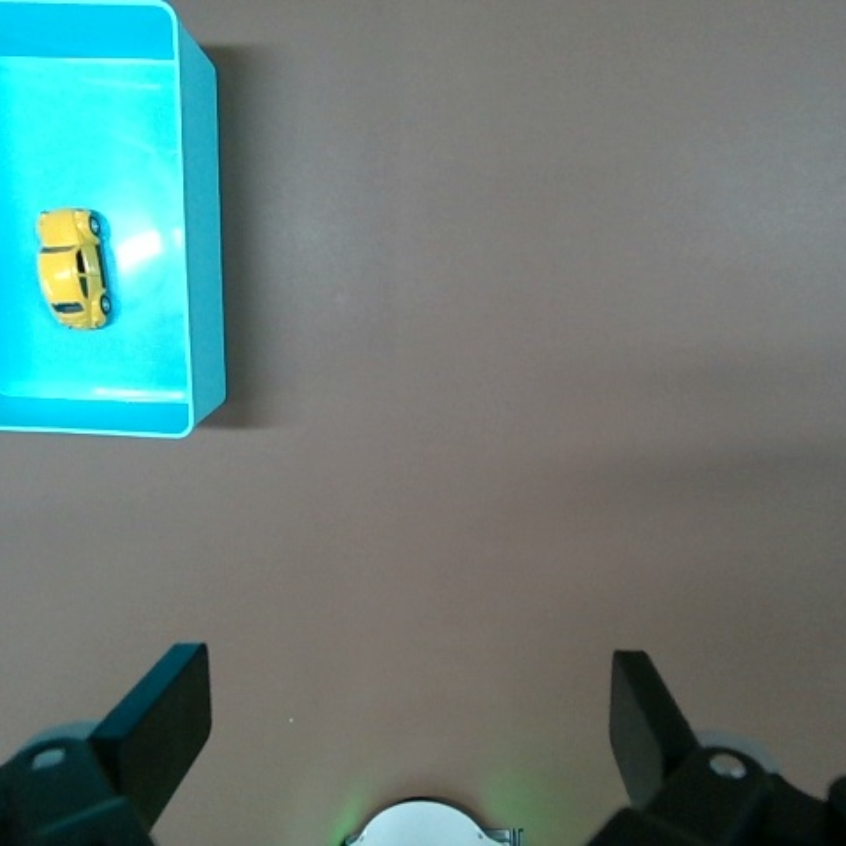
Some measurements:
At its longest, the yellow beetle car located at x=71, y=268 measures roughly 10.4 centimetres.
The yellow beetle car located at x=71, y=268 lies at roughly 58.7 centimetres from the camera.
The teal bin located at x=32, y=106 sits 59.4 centimetres from the camera.
